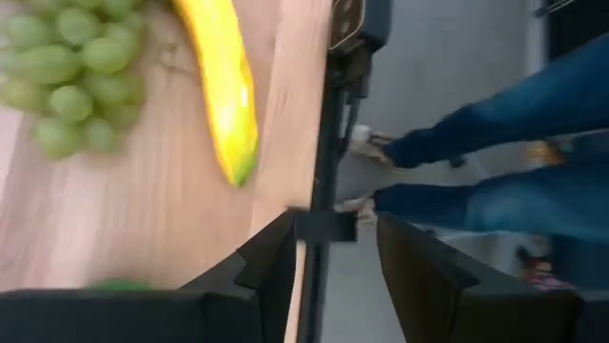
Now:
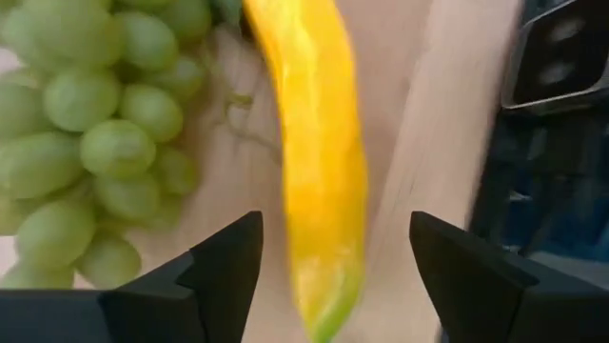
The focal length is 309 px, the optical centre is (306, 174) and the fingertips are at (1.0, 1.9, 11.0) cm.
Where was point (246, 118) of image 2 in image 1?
[174, 59]
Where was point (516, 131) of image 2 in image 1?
[338, 65]
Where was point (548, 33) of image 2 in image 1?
[342, 7]
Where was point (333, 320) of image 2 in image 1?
[245, 166]
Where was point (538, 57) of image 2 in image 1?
[339, 20]
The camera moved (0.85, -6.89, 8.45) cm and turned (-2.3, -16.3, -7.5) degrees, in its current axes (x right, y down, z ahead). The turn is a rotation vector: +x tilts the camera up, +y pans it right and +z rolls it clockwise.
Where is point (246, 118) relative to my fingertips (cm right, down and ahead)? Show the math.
Same point in image 1: (174, 59)
Lens distortion: small
Without the rotation = (174, 59) rotated by (2.3, 16.3, 7.5) degrees = (283, 43)
Shift in y = 43 - 118 = -75 px
Pixels from centre = 43 - 174 = -131 px
Depth = (focal length * move down - pixels from centre * move ahead) / shift = (309 * (-6.89) - (-131) * 8.45) / (-75) = (-2129.01 - (-1106.95)) / (-75) = -1022.06 / (-75) = 13.6 cm
Right of the camera = (x - centre x) * depth / focal length = (246 - 306) * 13.6 / 309 = -2.6 cm
Down from the camera = (y - centre y) * depth / focal length = (118 - 174) * 13.6 / 309 = -2.5 cm
From the fingertips = (right, down, depth) - fingertips = (-2.6, -2.5, 13.6) - (1.0, 1.9, 11.0) = (-3.6, -4.4, 2.6) cm
Would closing now pinch that exact spot? no
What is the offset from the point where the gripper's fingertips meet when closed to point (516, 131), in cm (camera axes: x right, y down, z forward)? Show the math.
Same point in image 1: (338, 65)
Lens distortion: small
Without the rotation = (338, 65) rotated by (2.3, 16.3, 7.5) degrees = (450, 53)
Shift in y = 53 - 131 = -78 px
Pixels from centre = 53 - 174 = -121 px
Depth = (focal length * move down - pixels from centre * move ahead) / shift = (309 * (-6.89) - (-121) * 8.45) / (-78) = (-2129.01 - (-1022.45)) / (-78) = -1106.56 / (-78) = 14.2 cm
Right of the camera = (x - centre x) * depth / focal length = (516 - 306) * 14.2 / 309 = 9.7 cm
Down from the camera = (y - centre y) * depth / focal length = (131 - 174) * 14.2 / 309 = -2.0 cm
From the fingertips = (right, down, depth) - fingertips = (9.7, -2.0, 14.2) - (1.0, 1.9, 11.0) = (8.7, -3.9, 3.2) cm
Would closing now pinch that exact spot? no
